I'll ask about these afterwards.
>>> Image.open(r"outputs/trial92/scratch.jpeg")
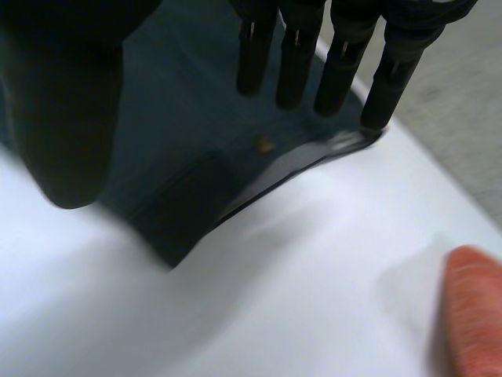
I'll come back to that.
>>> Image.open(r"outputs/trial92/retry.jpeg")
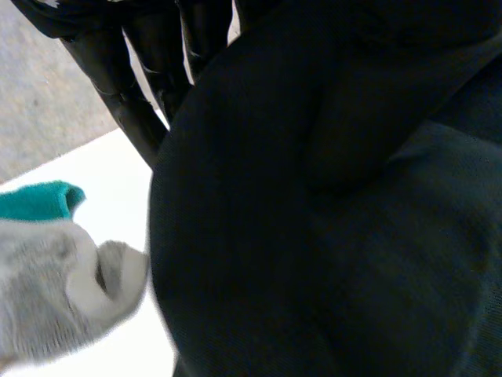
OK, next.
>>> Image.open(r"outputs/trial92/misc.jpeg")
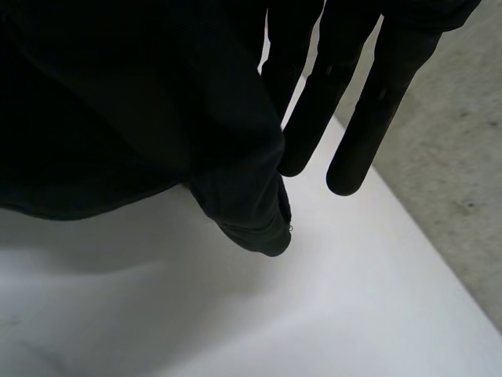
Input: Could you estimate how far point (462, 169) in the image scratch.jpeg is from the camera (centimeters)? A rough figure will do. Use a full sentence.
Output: Relative to the camera, point (462, 169) in the image scratch.jpeg sits at a depth of 54 centimeters.
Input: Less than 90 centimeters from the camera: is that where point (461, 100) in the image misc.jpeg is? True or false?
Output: True
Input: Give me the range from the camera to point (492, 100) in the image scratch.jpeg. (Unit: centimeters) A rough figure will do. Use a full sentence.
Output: Point (492, 100) in the image scratch.jpeg has a depth from the camera of 49 centimeters.
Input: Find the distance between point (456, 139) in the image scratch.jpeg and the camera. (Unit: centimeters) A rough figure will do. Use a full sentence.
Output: The range from the camera to point (456, 139) in the image scratch.jpeg is 53 centimeters.
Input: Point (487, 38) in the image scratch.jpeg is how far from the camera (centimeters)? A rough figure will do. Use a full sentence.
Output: The camera is separated from point (487, 38) in the image scratch.jpeg by 47 centimeters.
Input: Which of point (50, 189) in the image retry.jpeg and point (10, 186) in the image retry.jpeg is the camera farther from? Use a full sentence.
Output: Between point (50, 189) in the image retry.jpeg and point (10, 186) in the image retry.jpeg, the more distant from the lens is point (10, 186) in the image retry.jpeg.
